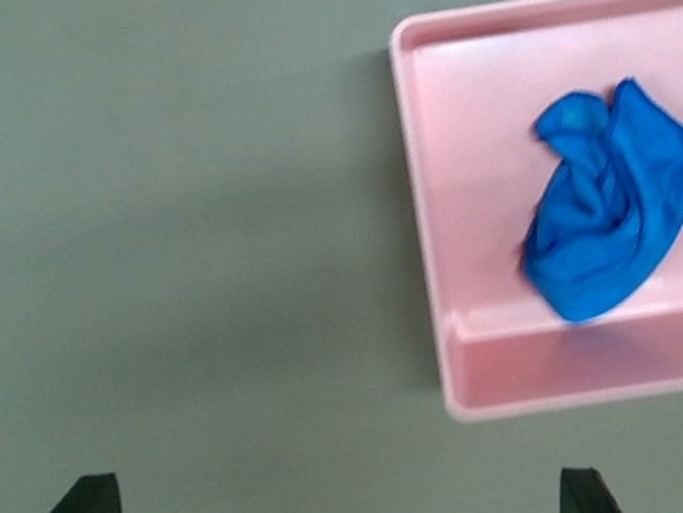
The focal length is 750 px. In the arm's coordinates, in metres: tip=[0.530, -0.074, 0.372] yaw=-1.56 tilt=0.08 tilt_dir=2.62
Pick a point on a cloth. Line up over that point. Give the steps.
Cloth: at (612, 206)
Going straight down, the gripper lands at: (390, 203)
Error right in the image ≈ 0.151 m
Error up in the image ≈ 0.001 m
Image right, in the arm's axes = (cos(yaw), sin(yaw)) = (cos(-1.56), sin(-1.56)) = (0.011, -1.000)
Image up, in the arm's axes = (-sin(yaw), cos(yaw)) = (1.000, 0.011)
Move = error right × image right + error up × image up = 0.151 × (0.011, -1.000) + 0.001 × (1.000, 0.011) = (0.003, -0.151) m
Goal = tip + move = (0.530, -0.074) + (0.003, -0.151) = (0.533, -0.225) m
Distance to move = √(0.003² + (-0.151)²) = 0.151 m
Lined up to begin with (within 0.02 m)? 0.151 ≥ 0.02, so no
